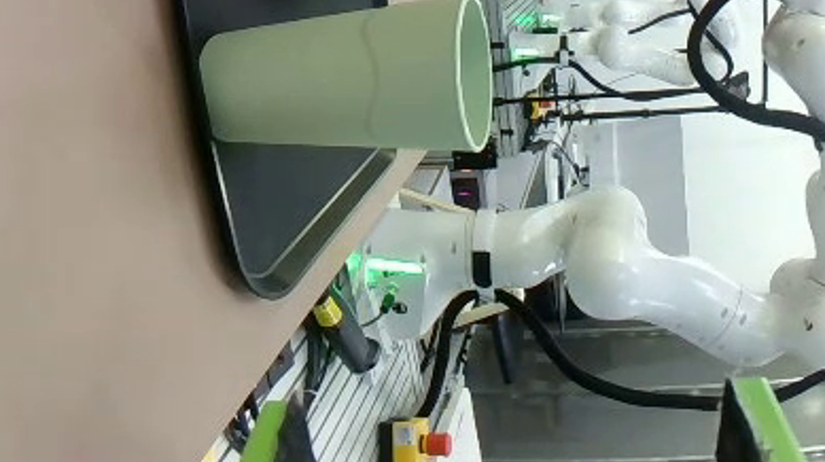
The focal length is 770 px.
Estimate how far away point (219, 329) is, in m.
0.424
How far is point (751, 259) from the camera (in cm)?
447.5
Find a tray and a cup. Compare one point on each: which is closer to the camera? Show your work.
Tray: at (285, 200), depth ≈ 51.5 cm
Cup: at (397, 75), depth ≈ 37.8 cm
Comparison: 37.8 < 51.5
Closer: cup
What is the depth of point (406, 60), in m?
0.376
